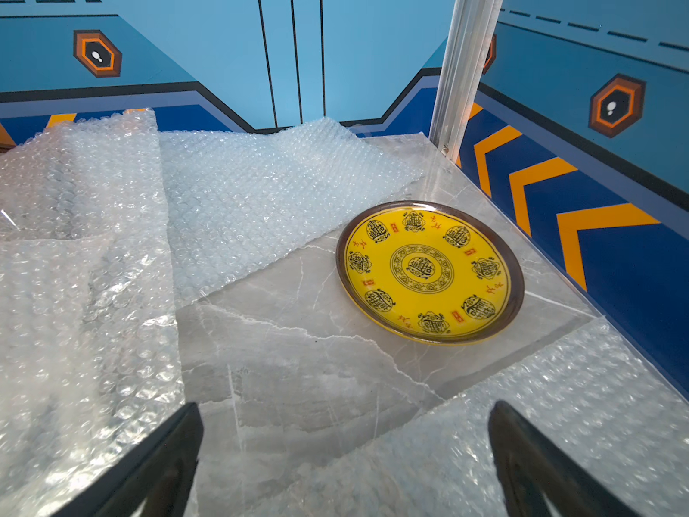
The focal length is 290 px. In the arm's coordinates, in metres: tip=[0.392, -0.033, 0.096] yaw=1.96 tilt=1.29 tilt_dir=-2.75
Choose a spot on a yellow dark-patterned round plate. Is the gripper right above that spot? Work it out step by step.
Yellow dark-patterned round plate: at (430, 271)
Going straight down, the gripper lands at: (345, 483)
Gap right in the picture ≈ 0.073 m
Gap up in the picture ≈ 0.143 m
Picture right, in the arm's axes = (cos(yaw), sin(yaw)) = (cos(1.96), sin(1.96)) = (-0.379, 0.925)
Picture up, in the arm's axes = (-sin(yaw), cos(yaw)) = (-0.925, -0.379)
Move = gap right * picture right + gap up * picture up = 0.073 * (-0.379, 0.925) + 0.143 * (-0.925, -0.379) = (-0.160, 0.013) m
Goal = tip + move = (0.392, -0.033) + (-0.160, 0.013) = (0.232, -0.020) m
Length of the move = sqrt((-0.160)^2 + 0.013^2) = 0.161 m
Lined up (within 0.02 m)? 0.161 >= 0.02, so no
